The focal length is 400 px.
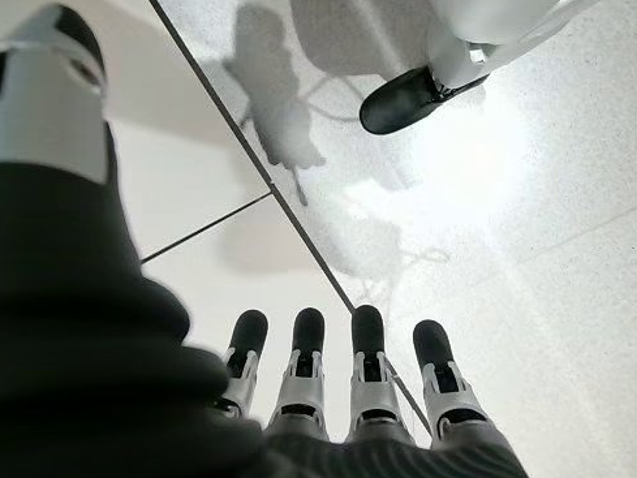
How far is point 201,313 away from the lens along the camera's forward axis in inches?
11.95

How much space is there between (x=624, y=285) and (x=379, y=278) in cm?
36.3

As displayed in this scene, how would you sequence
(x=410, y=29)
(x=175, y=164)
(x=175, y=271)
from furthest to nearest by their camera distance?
(x=410, y=29)
(x=175, y=164)
(x=175, y=271)

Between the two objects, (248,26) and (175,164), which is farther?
(248,26)

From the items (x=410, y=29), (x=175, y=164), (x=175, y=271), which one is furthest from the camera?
(x=410, y=29)

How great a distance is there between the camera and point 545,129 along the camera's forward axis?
1.921 feet

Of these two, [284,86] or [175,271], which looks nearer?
[175,271]

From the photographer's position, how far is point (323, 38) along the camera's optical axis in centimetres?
59.1

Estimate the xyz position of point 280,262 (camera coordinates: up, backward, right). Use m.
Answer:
(-0.027, -0.471, -0.044)

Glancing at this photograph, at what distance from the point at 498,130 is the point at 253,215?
37.8 cm

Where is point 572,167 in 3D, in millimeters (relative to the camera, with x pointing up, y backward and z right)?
(102, -594, 364)

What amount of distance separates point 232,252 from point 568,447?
2.143ft

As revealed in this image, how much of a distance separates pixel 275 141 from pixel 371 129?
0.149 m

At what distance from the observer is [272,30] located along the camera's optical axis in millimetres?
596

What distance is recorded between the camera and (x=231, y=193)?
446 mm

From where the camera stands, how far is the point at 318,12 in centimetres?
58.4

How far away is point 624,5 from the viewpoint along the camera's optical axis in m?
0.538

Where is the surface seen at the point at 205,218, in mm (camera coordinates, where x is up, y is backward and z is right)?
(19, -373, -103)

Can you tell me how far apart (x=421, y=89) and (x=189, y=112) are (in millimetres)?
298

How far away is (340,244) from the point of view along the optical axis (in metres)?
0.661

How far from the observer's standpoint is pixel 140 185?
31.6 cm

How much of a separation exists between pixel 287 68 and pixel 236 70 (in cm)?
7.6
